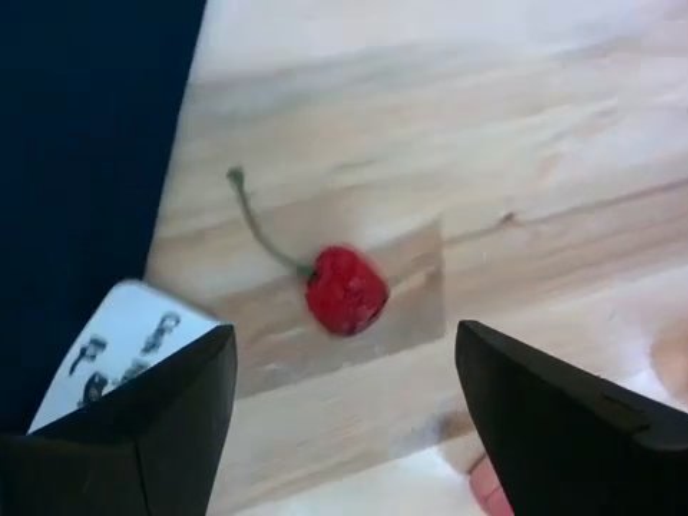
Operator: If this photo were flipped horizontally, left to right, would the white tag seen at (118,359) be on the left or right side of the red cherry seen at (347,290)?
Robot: Right.
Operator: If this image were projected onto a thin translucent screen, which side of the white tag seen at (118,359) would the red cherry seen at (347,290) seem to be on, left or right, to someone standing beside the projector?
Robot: Right.
